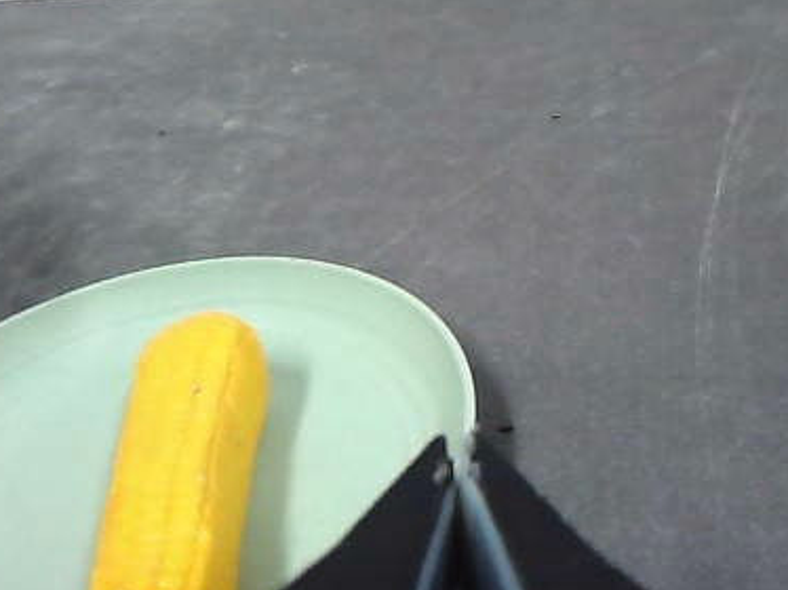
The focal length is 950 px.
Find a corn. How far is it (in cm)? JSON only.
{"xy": [169, 546], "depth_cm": 23.8}
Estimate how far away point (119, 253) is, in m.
0.442
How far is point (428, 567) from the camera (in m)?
0.096
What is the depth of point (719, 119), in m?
0.494
